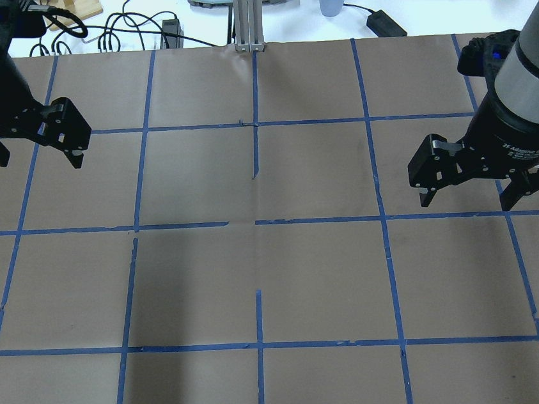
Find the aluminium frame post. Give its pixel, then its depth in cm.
(249, 14), 97.3 cm
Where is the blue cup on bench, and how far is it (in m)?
(330, 8), 1.190 m
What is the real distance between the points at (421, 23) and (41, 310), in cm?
114.6
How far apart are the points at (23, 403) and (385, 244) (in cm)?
70.9
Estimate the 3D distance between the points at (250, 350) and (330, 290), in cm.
18.3
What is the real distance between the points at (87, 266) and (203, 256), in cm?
22.4
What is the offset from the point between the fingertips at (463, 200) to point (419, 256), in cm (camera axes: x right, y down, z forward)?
6.6, 8.5, 31.0
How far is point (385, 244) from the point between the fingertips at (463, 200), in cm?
33.0
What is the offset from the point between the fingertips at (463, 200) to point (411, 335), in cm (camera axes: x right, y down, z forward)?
3.0, 22.0, 25.1
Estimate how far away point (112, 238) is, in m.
0.89
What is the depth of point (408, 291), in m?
0.81
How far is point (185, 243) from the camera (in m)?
0.87
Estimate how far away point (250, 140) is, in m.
0.96
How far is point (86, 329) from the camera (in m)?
0.81
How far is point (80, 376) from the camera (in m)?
0.78
